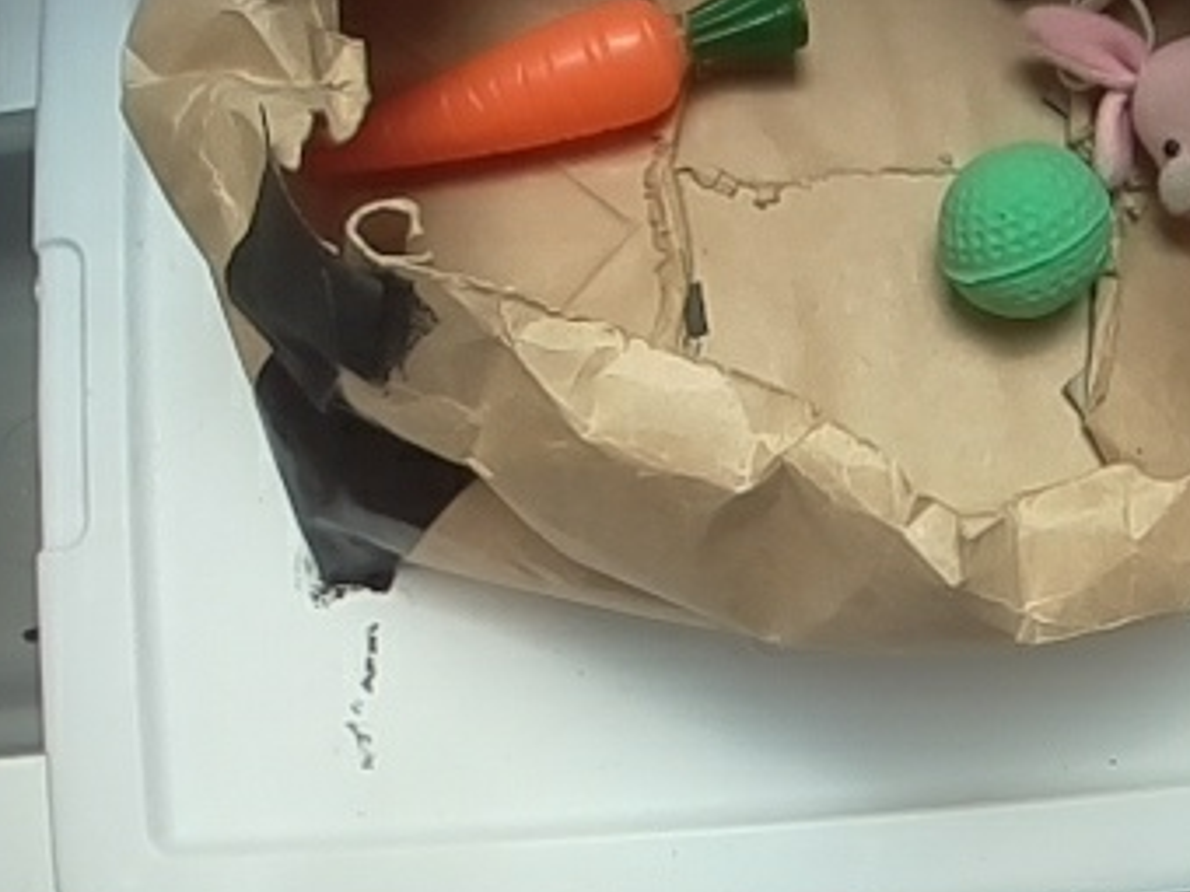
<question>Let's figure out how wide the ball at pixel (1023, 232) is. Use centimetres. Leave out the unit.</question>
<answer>4.0</answer>
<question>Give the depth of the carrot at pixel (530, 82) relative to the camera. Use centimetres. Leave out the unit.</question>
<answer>28.1</answer>
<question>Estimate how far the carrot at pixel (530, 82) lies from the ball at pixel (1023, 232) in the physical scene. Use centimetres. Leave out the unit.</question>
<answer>12.6</answer>
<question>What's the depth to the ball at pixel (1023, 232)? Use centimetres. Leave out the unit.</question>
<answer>26.6</answer>
